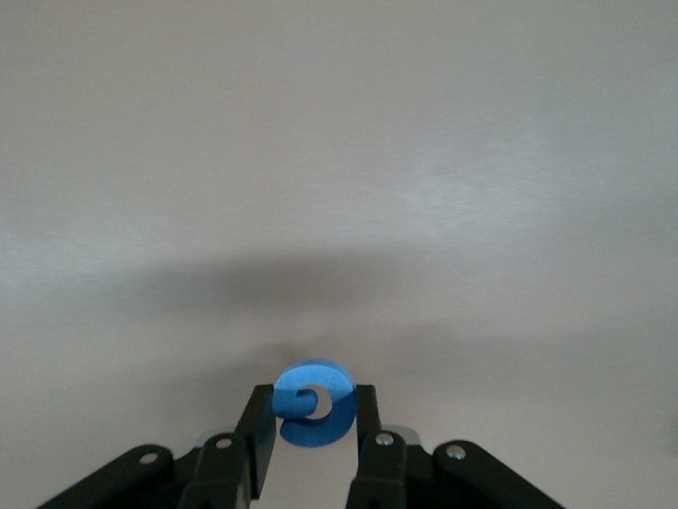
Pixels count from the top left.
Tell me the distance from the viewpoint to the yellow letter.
I don't see a yellow letter.
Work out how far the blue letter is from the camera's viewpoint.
147 millimetres
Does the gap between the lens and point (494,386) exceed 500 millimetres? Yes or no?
No
